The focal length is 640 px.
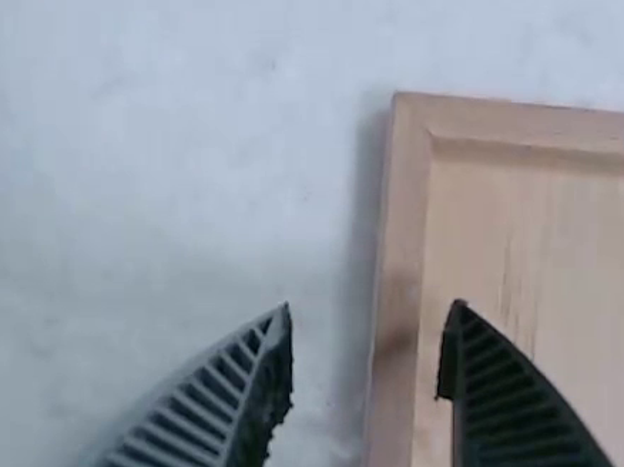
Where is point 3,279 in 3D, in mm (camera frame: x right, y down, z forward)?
(-67, 10, 143)

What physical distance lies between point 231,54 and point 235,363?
0.075m

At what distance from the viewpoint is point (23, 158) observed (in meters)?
0.145

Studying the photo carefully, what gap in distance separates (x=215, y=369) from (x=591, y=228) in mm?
92

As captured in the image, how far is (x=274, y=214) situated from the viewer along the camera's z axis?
14.5cm

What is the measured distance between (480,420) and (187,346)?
0.228ft

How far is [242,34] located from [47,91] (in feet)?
0.151

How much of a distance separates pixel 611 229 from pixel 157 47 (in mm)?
112

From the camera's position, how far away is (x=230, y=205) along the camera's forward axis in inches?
5.72

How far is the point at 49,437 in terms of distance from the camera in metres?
0.141

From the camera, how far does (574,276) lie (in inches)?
5.71

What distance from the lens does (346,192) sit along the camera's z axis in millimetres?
146

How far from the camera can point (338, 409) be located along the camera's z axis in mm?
143

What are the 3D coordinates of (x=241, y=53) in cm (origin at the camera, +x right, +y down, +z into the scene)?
(-1.6, -4.2, 14.8)

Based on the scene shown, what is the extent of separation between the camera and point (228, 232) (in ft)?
0.475

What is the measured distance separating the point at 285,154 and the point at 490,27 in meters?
0.057

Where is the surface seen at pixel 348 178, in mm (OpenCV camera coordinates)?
(8, -13, 146)

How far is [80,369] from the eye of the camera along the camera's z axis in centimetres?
14.2
